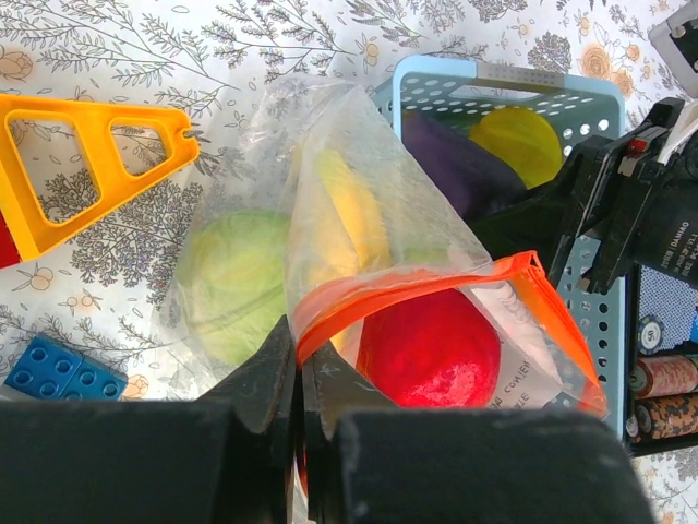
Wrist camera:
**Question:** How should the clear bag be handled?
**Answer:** Grip its edge gently and keep the opening upright.

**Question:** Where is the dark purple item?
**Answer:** In the light blue basket, next to a yellow-green item.

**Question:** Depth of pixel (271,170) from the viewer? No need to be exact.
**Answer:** 34 cm

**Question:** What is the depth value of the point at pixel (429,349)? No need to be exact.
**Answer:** 20 cm

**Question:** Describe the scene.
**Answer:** A clear bag with an orange-red edge holds round green and red items and a yellow one, on a white cloth with a botanical print. Behind it, a second black gripper reaches over a light blue basket containing purple and yellow-green items. A yellow-orange plastic piece and blue toy bricks lie to the left, and a dark tray of patterned rolls is at the right.

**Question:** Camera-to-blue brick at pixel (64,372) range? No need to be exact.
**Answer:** 27 cm

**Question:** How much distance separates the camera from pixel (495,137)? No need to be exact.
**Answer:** 39 cm

